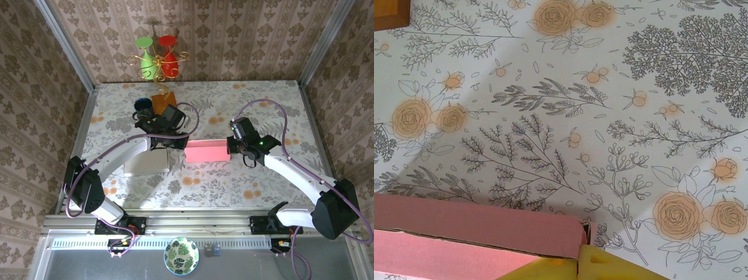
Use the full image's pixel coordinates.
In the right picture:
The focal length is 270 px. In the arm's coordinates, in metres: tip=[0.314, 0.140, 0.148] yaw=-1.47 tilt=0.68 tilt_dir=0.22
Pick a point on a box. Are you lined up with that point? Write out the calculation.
Box: pixel (454, 224)
Where the gripper would land, going straight down: (592, 239)
Offset right in the picture ≈ -0.039 m
Offset up in the picture ≈ 0.013 m
Picture right, in the arm's axes = (cos(yaw), sin(yaw)) = (cos(-1.47), sin(-1.47)) = (0.101, -0.995)
Picture up, in the arm's axes = (-sin(yaw), cos(yaw)) = (0.995, 0.101)
Move = offset right × picture right + offset up × picture up = -0.039 × (0.101, -0.995) + 0.013 × (0.995, 0.101) = (0.009, 0.040) m
New position = tip + move = (0.314, 0.140) + (0.009, 0.040) = (0.323, 0.180) m
Length of the move = √(0.009² + 0.040²) = 0.041 m
Lined up (within 0.02 m)? 0.041 ≥ 0.02, so no
